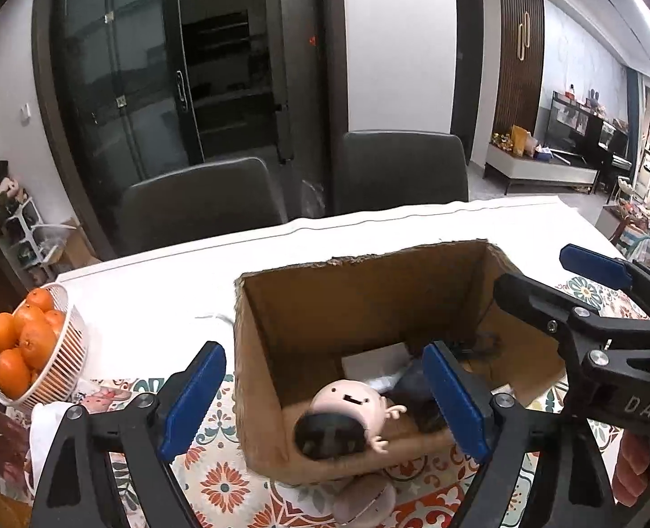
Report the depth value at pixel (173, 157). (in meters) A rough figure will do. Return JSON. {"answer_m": 1.18}
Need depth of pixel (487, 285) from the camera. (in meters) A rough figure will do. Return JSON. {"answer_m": 0.24}
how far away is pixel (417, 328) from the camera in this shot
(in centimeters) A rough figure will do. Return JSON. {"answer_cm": 30}
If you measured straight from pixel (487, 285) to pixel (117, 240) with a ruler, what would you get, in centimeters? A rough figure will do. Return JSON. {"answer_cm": 186}
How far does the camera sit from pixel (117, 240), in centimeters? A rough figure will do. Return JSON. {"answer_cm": 138}
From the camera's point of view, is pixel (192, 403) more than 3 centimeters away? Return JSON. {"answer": true}
